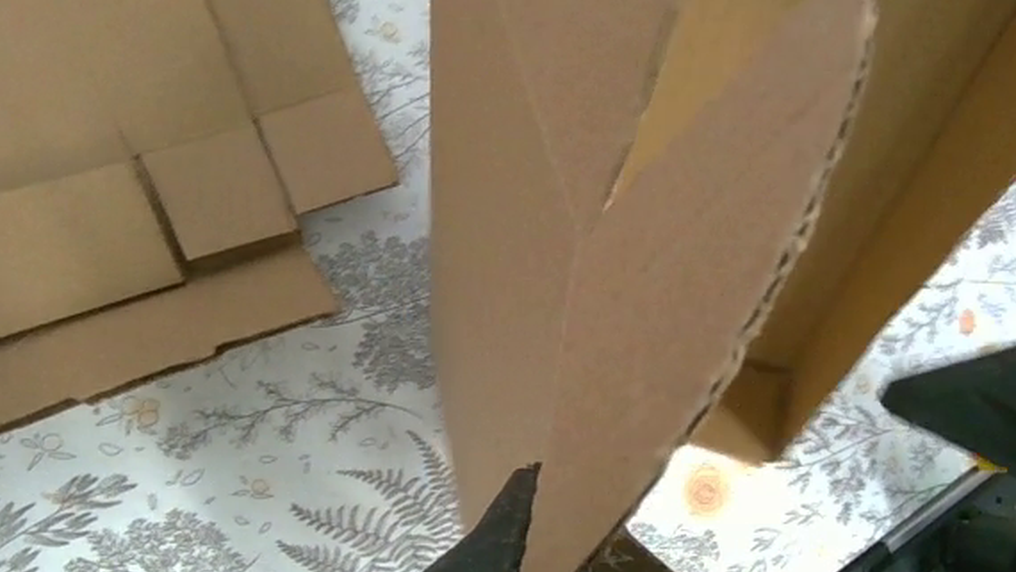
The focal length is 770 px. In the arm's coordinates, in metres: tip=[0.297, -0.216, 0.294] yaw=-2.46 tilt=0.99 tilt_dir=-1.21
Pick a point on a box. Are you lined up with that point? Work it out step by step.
Box: pixel (91, 114)
Going straight down, the gripper lands at: (329, 444)
Gap right in the image ≈ -0.112 m
Gap up in the image ≈ 0.155 m
Image right, in the arm's axes = (cos(yaw), sin(yaw)) = (cos(-2.46), sin(-2.46)) = (-0.777, -0.630)
Image up, in the arm's axes = (-sin(yaw), cos(yaw)) = (0.630, -0.777)
Move = gap right × image right + gap up × image up = -0.112 × (-0.777, -0.630) + 0.155 × (0.630, -0.777) = (0.185, -0.050) m
Goal = tip + move = (0.297, -0.216) + (0.185, -0.050) = (0.482, -0.266) m
Length of the move = √(0.185² + (-0.050)²) = 0.192 m
Lined up (within 0.02 m)? 0.192 ≥ 0.02, so no
